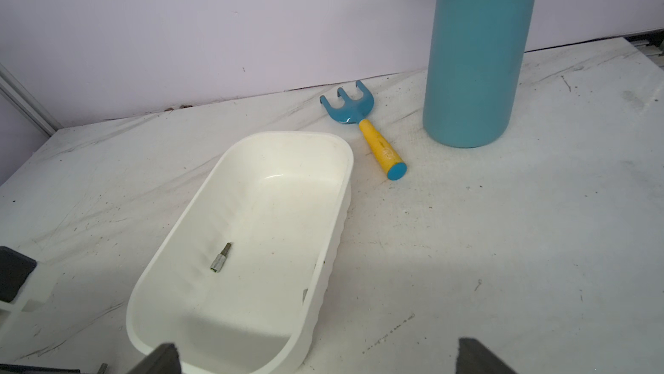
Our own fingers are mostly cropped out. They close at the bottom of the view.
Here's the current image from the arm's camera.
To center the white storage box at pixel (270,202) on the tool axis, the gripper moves 6.0 cm left and 8.8 cm down.
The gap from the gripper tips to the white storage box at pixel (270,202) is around 28.3 cm.
